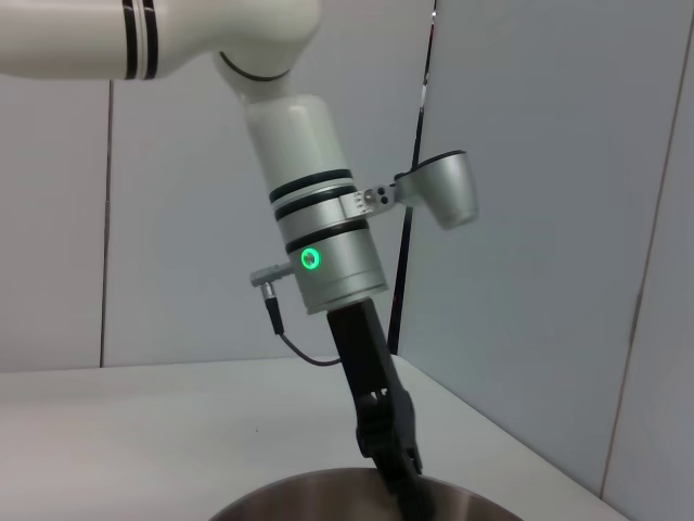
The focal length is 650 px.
| front-most of pixel x=471, y=482, pixel x=194, y=230 | pixel x=471, y=482 |
| depth to pixel x=182, y=205 (inches) | 32 |
| depth at pixel x=180, y=469 (inches) | 24 |
